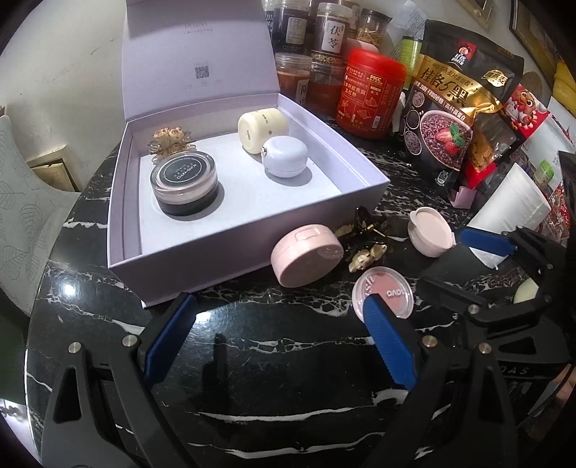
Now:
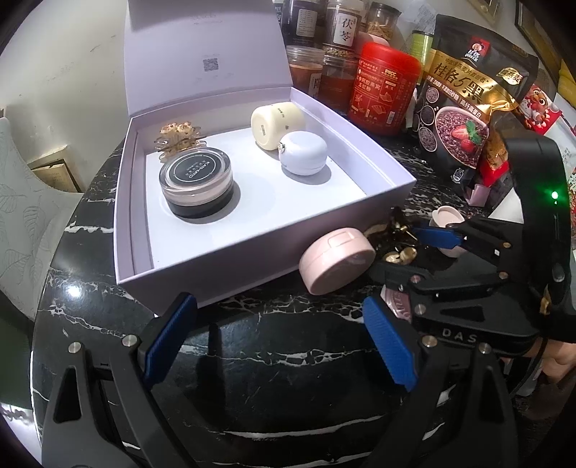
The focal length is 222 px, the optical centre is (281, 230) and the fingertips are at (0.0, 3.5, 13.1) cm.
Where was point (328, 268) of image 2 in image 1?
[293, 260]
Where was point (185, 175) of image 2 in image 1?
[173, 176]
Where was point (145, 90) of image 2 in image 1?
[141, 96]
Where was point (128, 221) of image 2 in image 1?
[121, 217]
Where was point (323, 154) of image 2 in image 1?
[303, 157]
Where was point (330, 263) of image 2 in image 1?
[296, 256]
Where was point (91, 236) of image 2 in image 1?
[88, 231]
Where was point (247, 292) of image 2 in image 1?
[225, 283]
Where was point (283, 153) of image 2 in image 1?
[265, 157]
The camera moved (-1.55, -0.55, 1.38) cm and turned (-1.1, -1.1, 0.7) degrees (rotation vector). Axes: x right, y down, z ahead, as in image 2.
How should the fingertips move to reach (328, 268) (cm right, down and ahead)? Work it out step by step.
In image 1: (293, 260)
Lens distortion: small
Without the rotation = (293, 260) rotated by (1.1, 1.1, -0.7) degrees = (298, 256)
Disparity in x = 298 − 328 = -30 px
Pixels from centre = 298 − 281 = 17 px
Depth = (focal length × move right − pixels from centre × move ahead) ÷ disparity = (222 × (-1.55) − 17 × 1.38) ÷ (-30) = (-344.1 − 23.46) ÷ (-30) = -367.56 ÷ (-30) = 12.3 cm
Right of the camera = (x − centre x) × depth ÷ focal length = (328 − 281) × 12.3 ÷ 222 = 2.6 cm
Down from the camera = (y − centre y) × depth ÷ focal length = (268 − 230) × 12.3 ÷ 222 = 2.1 cm
Offset = (right, down, depth) − fingertips = (2.6, 2.1, 12.3) − (0.0, 3.5, 13.1) = (2.6, -1.4, -0.8) cm
Between the fingers? maybe
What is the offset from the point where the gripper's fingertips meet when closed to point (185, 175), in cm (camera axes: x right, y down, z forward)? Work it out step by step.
In image 1: (173, 176)
Lens distortion: too large to triangulate
Depth by eye ≈ 16.9 cm
Right of the camera ≈ -8.0 cm
Down from the camera ≈ -4.7 cm
Offset = (right, down, depth) − fingertips = (-8.0, -4.7, 16.9) − (0.0, 3.5, 13.1) = (-8.0, -8.2, 3.8) cm
Between the fingers? no
